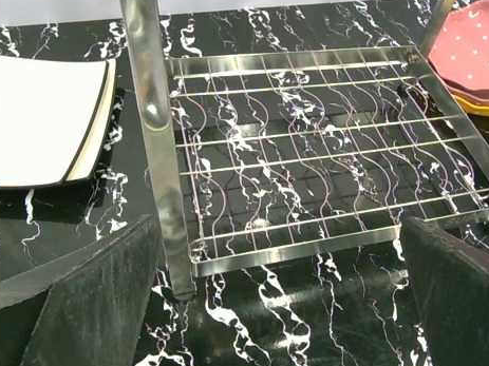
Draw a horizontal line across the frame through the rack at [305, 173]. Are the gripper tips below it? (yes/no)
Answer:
yes
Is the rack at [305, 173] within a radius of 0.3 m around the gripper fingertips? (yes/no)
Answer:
no
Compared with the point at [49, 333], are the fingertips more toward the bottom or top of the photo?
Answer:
top
